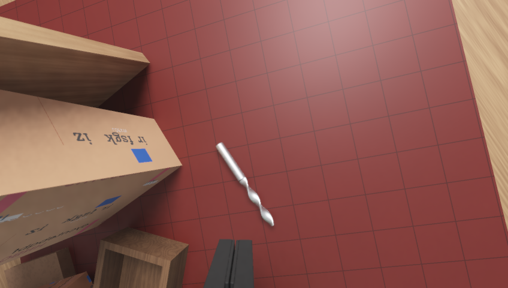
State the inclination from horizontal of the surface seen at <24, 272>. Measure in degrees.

Around 0°

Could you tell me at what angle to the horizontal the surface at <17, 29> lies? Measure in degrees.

Around 90°

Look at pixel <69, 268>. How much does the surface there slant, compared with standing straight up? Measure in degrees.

Around 0°

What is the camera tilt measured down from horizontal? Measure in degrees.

Around 79°

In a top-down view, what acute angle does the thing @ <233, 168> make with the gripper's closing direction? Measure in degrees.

Around 53°

